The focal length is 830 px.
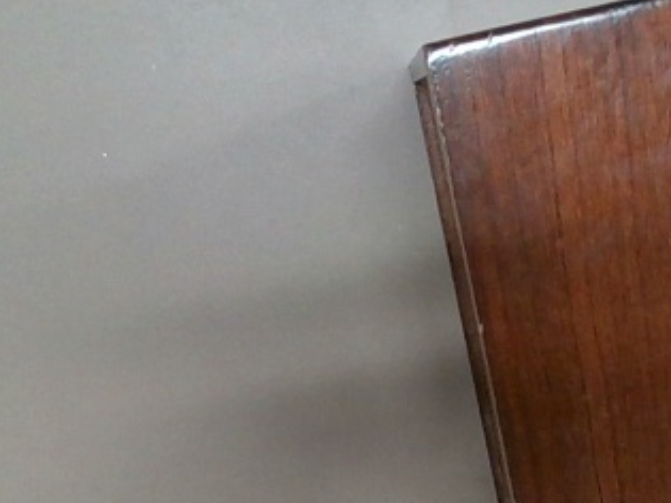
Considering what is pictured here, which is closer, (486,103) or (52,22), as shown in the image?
(486,103)

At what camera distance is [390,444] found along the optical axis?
22.15 inches

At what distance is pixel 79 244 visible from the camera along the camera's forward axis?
0.55 meters

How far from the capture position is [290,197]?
0.54 metres

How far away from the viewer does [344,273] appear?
1.779ft

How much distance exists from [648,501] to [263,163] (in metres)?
0.31

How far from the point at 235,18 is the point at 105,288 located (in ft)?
0.64

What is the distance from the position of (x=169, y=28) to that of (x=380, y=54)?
0.431 ft

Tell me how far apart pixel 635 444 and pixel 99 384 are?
1.202 feet

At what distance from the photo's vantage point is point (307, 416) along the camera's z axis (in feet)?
1.84

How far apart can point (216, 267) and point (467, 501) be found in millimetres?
237

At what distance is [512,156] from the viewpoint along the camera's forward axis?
0.32 meters

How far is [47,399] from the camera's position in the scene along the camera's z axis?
56.8 cm

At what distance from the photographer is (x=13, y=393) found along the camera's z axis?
0.57m

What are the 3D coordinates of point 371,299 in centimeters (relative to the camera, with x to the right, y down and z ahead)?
(2.4, 3.2, 54.4)

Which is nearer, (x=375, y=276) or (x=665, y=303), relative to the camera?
(x=665, y=303)

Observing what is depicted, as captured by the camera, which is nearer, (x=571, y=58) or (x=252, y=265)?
(x=571, y=58)

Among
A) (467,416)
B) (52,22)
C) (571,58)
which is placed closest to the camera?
(571,58)

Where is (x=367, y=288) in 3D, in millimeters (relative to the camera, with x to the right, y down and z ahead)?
(21, 25, 543)

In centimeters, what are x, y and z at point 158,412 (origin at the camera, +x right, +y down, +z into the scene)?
(-12.1, 11.0, 56.6)

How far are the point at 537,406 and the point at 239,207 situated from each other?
267 millimetres

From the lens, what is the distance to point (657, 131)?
0.31 meters

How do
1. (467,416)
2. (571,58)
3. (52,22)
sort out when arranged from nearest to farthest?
(571,58), (52,22), (467,416)
